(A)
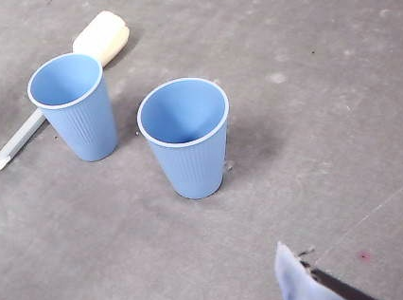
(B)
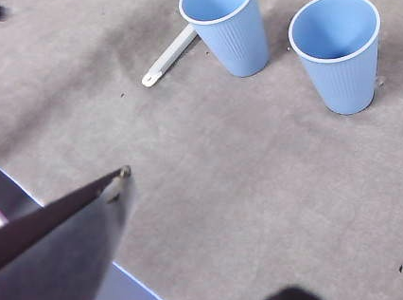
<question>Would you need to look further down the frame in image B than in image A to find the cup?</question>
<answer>No</answer>
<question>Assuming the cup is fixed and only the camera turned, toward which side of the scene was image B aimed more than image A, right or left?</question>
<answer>Left</answer>
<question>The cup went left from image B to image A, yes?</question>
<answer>Yes</answer>
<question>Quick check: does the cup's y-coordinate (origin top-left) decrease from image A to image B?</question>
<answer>Yes</answer>
